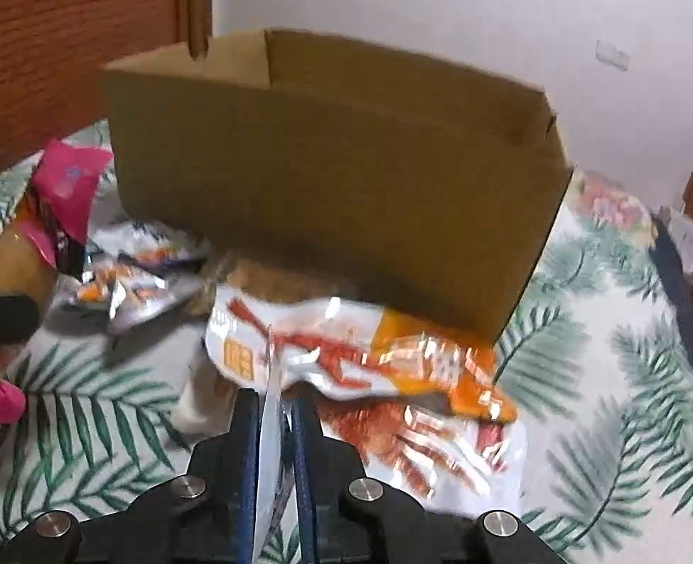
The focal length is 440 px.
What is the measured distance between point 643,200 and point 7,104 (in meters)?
2.506

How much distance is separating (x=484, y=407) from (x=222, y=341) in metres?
0.135

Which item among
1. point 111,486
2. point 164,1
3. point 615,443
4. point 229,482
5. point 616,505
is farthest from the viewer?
point 164,1

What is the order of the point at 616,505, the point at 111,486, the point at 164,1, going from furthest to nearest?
the point at 164,1, the point at 616,505, the point at 111,486

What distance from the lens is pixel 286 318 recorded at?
22.5 cm

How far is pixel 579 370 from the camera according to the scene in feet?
0.860

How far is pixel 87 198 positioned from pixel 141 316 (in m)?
0.093

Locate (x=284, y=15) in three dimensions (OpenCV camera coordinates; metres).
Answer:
(-0.254, -1.320, 1.863)

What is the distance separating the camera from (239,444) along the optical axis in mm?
89

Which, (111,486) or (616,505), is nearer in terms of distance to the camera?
(111,486)

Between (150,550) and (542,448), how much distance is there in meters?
0.216

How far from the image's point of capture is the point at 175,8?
995 mm

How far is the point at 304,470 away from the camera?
0.086m

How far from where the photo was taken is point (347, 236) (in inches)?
10.20

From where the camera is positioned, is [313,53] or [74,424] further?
[313,53]

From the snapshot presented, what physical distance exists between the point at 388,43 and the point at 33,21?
1.599m

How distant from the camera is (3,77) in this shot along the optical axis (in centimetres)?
58.3

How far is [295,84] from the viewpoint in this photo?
0.450 metres

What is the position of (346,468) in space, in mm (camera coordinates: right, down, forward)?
(1, 40, 90)

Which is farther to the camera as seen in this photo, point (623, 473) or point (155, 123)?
point (155, 123)

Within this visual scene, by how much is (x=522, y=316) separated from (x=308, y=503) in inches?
10.08

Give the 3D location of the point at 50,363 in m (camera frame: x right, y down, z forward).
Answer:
(-0.163, 0.046, 0.200)

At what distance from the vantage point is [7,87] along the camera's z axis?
600 millimetres
